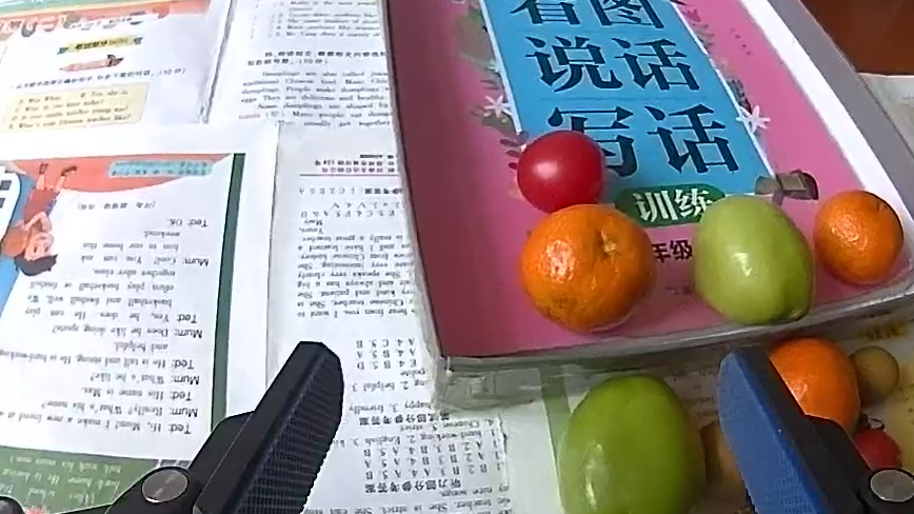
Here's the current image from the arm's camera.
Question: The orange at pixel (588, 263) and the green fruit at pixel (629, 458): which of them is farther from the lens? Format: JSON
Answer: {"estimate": "orange"}

